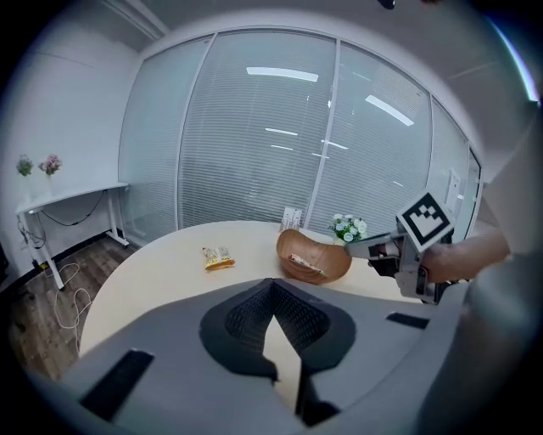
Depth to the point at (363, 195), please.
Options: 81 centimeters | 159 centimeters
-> 81 centimeters
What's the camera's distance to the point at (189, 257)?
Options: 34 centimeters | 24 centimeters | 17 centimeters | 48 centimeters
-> 34 centimeters
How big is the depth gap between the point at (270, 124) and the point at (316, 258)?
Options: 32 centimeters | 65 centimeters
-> 32 centimeters
